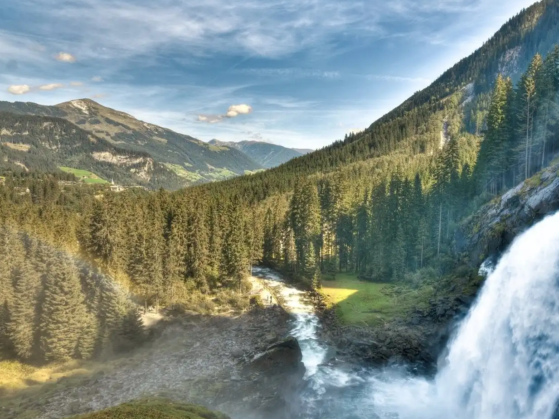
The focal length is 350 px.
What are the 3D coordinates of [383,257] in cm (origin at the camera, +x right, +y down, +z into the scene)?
(2002, 921, 6416)

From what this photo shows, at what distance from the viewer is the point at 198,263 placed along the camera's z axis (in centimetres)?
5993

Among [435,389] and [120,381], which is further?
[120,381]

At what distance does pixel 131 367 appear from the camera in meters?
38.9

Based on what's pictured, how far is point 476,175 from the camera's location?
60.9 metres

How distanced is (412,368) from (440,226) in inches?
1334

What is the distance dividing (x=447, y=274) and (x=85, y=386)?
152ft

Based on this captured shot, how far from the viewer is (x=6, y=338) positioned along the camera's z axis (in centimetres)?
4364

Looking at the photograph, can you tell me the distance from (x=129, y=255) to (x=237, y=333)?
2215 centimetres

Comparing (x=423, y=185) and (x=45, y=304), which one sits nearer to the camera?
(x=45, y=304)

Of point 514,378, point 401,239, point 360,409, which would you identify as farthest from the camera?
point 401,239

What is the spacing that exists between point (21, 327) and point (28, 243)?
12.7 metres

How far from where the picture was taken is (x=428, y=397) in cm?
2893

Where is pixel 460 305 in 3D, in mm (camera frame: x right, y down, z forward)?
(20302, 10664, 36745)

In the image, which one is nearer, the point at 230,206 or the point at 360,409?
the point at 360,409

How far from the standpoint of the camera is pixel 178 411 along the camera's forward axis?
22.0 m

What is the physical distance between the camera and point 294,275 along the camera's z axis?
232ft

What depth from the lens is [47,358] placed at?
40.7 metres

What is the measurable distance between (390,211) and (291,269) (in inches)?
953

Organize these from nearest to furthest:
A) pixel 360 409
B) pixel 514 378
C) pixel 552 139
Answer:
1. pixel 514 378
2. pixel 360 409
3. pixel 552 139

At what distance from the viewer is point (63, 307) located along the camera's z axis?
133ft

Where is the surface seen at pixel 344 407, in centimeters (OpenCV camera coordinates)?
(560, 1663, 2881)

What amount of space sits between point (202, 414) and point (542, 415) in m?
21.4
